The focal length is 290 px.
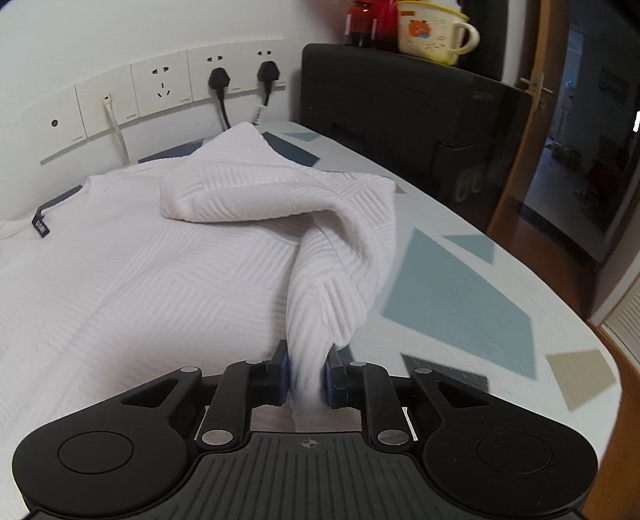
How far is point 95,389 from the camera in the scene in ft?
0.475

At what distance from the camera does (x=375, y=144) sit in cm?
38.2

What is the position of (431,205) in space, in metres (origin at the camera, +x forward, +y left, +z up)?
(0.307, -0.139, 0.081)

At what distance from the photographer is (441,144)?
302 millimetres

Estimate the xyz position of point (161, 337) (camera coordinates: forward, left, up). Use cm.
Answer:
(16.7, 8.9, -3.6)

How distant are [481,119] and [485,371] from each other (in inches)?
12.06

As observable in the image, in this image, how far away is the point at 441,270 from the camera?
236 millimetres

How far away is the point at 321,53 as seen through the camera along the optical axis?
1.201ft

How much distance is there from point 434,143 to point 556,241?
6.632 ft

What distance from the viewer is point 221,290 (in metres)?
0.202

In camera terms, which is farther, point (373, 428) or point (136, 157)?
point (136, 157)

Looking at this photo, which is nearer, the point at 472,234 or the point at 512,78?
the point at 472,234

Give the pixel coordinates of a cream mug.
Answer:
[432, 29]

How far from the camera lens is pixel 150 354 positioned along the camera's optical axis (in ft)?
0.513

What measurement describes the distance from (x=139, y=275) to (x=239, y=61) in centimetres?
38.8

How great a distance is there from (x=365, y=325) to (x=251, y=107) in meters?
0.438

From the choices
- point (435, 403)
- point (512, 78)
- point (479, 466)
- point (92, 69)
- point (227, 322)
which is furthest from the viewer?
point (512, 78)

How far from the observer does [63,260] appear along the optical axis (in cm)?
22.5
